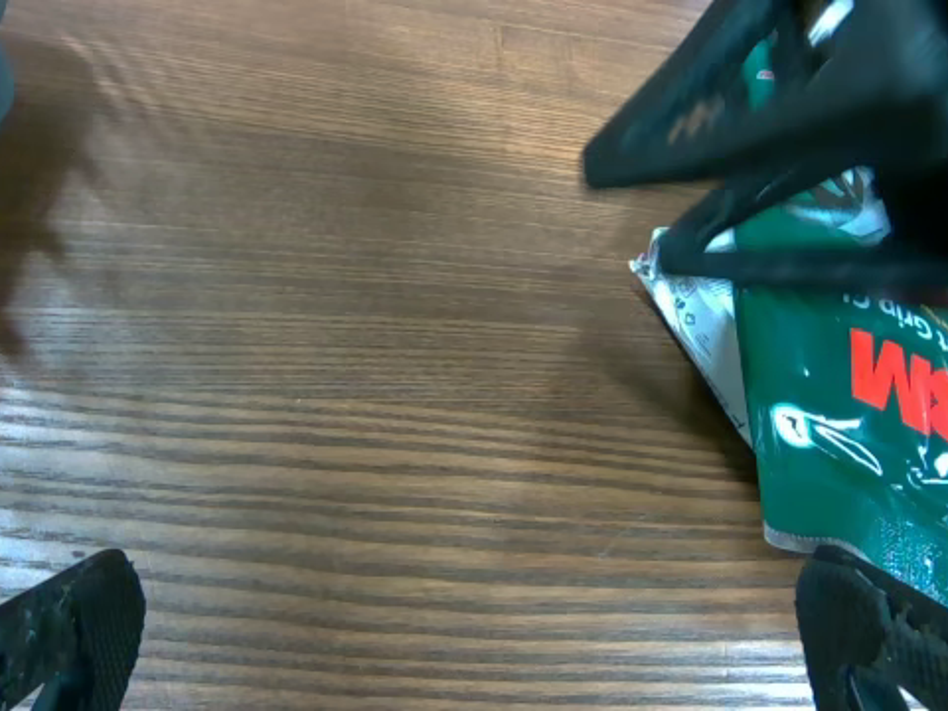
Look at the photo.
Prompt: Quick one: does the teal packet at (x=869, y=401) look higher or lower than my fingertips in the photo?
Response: Higher

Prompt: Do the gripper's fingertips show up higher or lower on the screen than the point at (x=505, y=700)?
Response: Higher

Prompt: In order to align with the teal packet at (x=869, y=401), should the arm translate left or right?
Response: Right

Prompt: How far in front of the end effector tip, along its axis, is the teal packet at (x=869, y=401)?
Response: 4.3 in

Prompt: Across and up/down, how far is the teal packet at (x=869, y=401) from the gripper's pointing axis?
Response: Right by 5.1 in, down by 1.3 in

